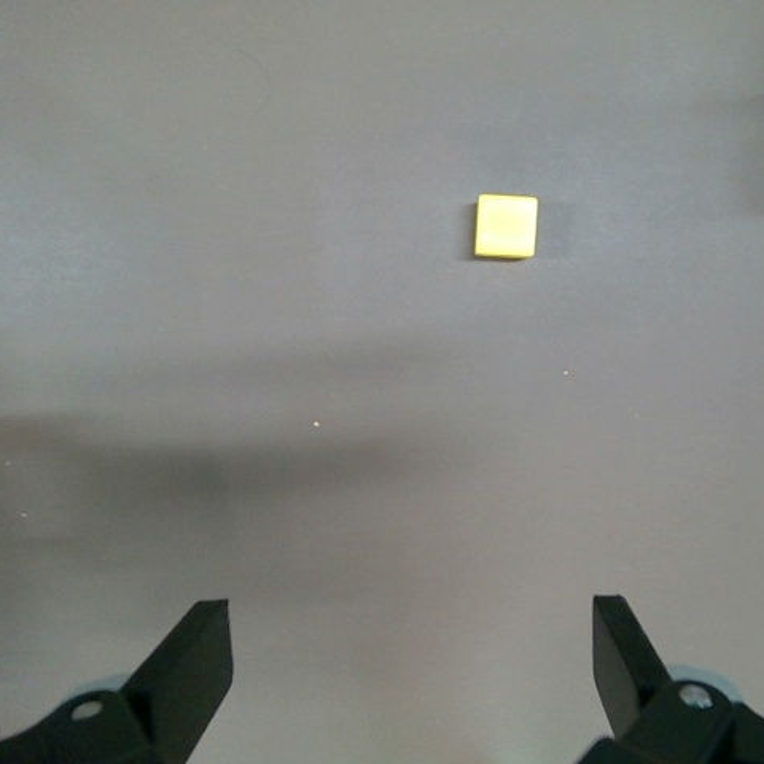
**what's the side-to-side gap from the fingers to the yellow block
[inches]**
right 2.3 inches

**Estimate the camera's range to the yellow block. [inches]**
20.4 inches

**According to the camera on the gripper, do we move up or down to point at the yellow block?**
up

